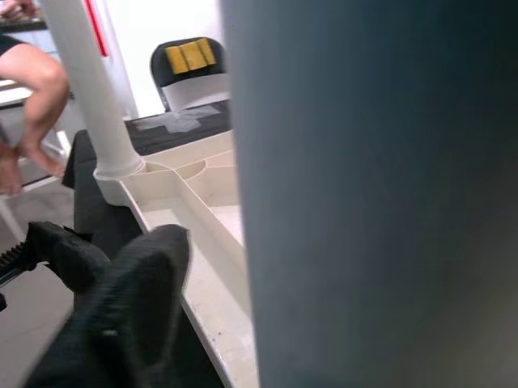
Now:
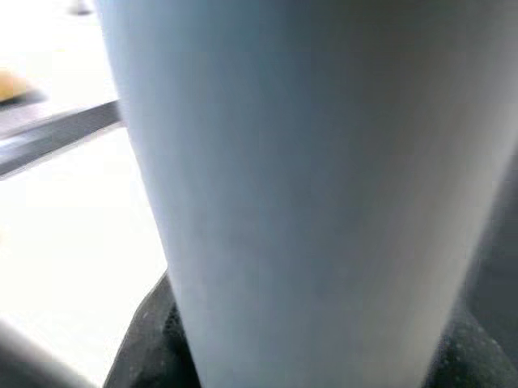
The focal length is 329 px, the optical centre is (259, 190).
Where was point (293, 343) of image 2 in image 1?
out of view
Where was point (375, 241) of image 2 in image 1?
out of view
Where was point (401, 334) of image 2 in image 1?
out of view
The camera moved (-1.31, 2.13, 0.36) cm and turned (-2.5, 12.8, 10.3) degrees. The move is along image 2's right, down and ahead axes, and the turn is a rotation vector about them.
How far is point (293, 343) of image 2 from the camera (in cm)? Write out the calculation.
Same point in image 1: out of view, so can't triangulate
Depth: about 6.1 cm
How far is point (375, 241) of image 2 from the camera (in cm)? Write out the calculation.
Same point in image 1: out of view, so can't triangulate
Depth: about 5.0 cm
